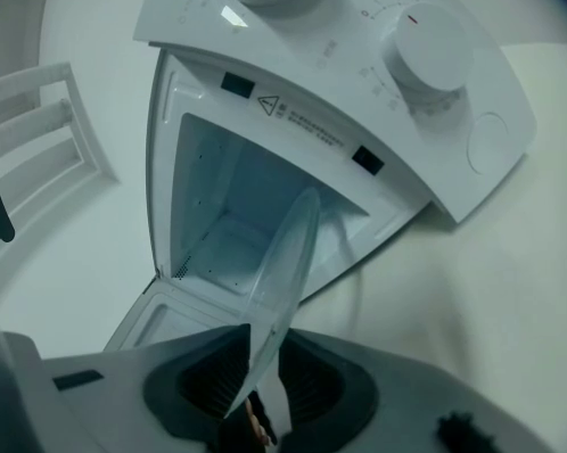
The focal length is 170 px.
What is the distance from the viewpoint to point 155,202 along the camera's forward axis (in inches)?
6.30

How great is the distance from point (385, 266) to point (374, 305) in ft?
0.13

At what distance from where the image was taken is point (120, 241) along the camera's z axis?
1.475ft

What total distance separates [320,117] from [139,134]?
0.65 meters

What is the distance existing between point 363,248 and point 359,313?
0.07 meters

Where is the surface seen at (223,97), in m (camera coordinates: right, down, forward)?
(-0.038, -0.089, 0.098)

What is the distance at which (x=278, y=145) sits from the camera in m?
0.12

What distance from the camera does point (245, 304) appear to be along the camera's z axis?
0.30 m

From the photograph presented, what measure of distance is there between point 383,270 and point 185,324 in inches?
11.97

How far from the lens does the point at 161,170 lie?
0.14 m

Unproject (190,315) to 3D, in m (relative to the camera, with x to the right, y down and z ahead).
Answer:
(-0.157, 0.152, 0.242)

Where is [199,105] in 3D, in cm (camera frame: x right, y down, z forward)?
(-5.8, -8.9, 10.2)

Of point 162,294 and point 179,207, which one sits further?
point 162,294

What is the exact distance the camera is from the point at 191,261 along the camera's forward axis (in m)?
0.30

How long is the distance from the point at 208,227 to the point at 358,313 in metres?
0.35

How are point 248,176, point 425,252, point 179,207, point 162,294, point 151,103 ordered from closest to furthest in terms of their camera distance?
point 151,103, point 425,252, point 179,207, point 162,294, point 248,176

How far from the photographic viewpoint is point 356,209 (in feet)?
0.52

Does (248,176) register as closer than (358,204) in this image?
No

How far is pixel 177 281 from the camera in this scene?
0.866 feet

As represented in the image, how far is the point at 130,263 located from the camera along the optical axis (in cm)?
43.1

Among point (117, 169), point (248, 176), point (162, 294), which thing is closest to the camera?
point (162, 294)

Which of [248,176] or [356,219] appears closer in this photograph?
[356,219]

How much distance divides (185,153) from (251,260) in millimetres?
304
